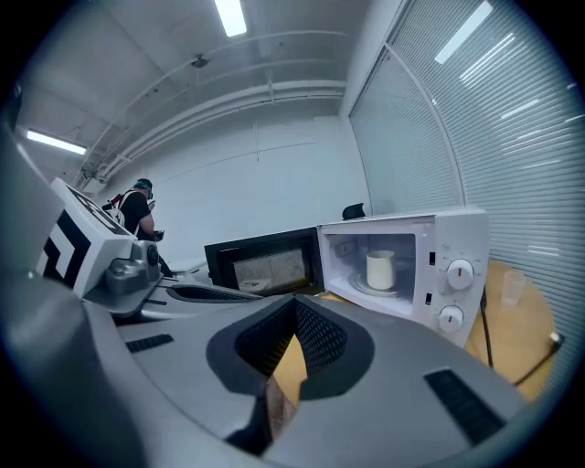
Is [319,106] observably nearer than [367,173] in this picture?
No

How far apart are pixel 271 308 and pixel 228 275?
0.353 metres

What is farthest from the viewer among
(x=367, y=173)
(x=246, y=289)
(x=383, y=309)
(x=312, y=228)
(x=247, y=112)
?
(x=247, y=112)

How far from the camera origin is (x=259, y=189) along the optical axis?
194.9 cm

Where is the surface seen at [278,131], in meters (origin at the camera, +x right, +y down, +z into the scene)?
(-0.249, -1.609, 1.930)

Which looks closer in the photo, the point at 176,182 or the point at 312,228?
the point at 312,228

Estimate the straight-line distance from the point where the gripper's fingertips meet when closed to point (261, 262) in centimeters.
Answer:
32.8

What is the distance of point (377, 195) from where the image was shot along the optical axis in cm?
149.6

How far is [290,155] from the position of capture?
6.365 feet

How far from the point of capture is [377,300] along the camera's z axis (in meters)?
0.321

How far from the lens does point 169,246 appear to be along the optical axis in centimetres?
195.3

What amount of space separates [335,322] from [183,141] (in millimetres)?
3291

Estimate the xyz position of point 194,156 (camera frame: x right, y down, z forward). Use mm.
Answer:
(-1731, -1296, 1925)

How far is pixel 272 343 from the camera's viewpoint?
7.4 centimetres

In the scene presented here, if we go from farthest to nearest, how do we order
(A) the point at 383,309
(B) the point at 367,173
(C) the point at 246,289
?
(B) the point at 367,173 > (C) the point at 246,289 > (A) the point at 383,309

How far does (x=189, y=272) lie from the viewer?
4.088 feet

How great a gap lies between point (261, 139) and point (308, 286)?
2.280 metres

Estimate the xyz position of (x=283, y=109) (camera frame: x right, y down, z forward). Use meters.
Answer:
(-0.171, -2.087, 1.906)

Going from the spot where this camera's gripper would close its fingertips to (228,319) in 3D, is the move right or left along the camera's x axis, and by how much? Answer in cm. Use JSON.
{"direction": "left", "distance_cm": 3.0}

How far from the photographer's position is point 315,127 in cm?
191.9

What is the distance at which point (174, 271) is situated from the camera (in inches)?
46.19

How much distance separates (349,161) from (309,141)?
69.7cm

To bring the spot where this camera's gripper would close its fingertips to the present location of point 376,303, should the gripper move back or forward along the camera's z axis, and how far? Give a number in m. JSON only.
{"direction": "forward", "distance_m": 0.206}

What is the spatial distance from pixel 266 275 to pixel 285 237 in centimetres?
13.8

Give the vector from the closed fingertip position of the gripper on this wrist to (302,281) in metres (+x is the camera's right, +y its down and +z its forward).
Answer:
(0.036, 0.128, 0.366)

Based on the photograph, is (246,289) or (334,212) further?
(334,212)

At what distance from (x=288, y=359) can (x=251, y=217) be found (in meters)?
1.881
